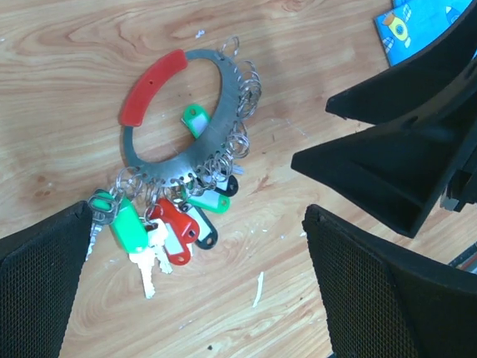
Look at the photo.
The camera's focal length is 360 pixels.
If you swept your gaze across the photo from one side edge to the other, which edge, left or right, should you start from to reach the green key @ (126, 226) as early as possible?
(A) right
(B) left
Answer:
B
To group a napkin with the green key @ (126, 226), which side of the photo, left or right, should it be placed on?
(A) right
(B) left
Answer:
B
